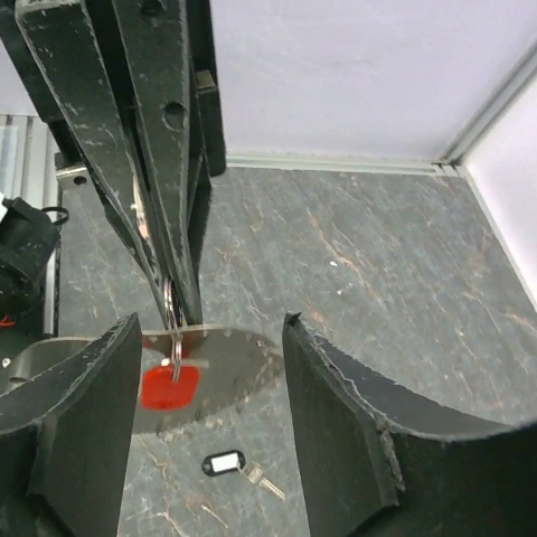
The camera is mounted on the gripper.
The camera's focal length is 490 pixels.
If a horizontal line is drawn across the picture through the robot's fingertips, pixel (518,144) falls above it.
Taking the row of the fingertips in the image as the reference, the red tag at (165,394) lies below it.
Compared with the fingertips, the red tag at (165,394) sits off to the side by 19 millimetres left.
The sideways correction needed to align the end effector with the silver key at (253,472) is 41 millimetres right.
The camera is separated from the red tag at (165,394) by 190 millimetres.
